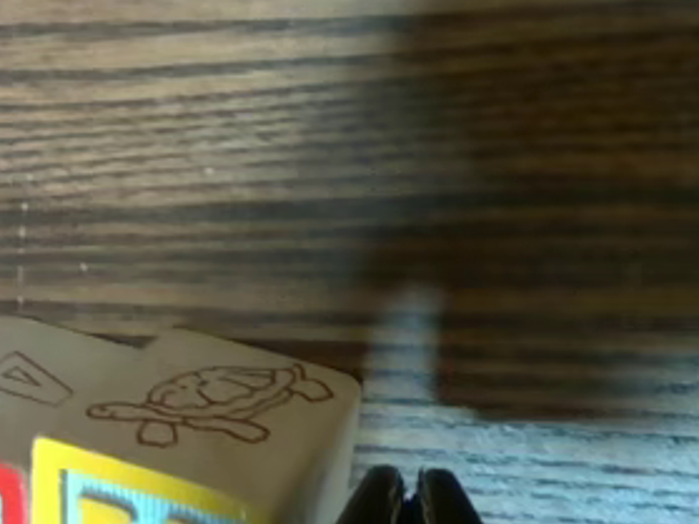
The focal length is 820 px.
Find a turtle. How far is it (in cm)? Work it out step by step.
Pixel: (209, 397)
Endpoints: (88, 409), (284, 403)
Size in the image = sqrt((284 - 88)^2 + (409 - 403)^2) = 196 px
Physical size: about 2.4 cm
Distance = focal length * physical size / size in the image = 820 * 2.4 / 196 = 10.0 cm
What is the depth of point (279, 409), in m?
0.102
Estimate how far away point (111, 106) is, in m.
0.111
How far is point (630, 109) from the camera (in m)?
0.093
